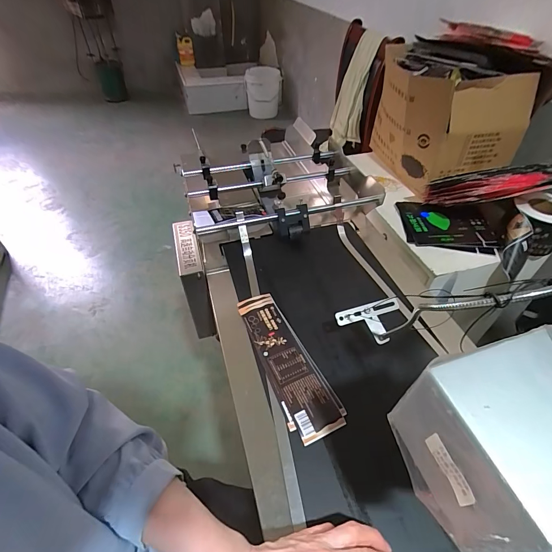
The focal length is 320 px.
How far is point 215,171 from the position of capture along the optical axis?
30.67 inches

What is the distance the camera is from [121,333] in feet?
4.249

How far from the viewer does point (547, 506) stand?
161mm

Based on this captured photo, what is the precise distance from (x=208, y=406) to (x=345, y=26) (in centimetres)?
173.3

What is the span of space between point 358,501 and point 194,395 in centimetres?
86.5

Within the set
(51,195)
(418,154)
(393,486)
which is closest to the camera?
(393,486)

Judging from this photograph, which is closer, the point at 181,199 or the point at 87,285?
the point at 87,285

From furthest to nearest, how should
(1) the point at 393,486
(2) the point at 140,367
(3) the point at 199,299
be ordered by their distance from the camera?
1. (2) the point at 140,367
2. (3) the point at 199,299
3. (1) the point at 393,486

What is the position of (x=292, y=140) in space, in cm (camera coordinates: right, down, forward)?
(5.1, -41.5, 97.5)

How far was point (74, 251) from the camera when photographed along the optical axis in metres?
1.683

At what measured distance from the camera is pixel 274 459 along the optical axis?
41.2cm

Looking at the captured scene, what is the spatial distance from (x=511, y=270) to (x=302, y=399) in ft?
2.349

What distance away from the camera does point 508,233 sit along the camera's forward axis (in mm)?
825

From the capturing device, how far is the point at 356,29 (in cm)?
128.0

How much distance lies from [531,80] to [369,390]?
0.910 meters

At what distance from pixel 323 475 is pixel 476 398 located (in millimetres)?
269

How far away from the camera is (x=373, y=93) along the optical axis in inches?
51.19

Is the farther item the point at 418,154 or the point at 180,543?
the point at 418,154

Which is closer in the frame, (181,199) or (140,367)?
(140,367)

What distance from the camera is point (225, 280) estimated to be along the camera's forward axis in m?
0.698

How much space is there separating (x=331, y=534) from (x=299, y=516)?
59 mm

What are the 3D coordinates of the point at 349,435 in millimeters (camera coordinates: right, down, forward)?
(98, 212, 425)

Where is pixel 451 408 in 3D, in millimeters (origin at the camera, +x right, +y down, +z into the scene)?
(106, 80, 194)
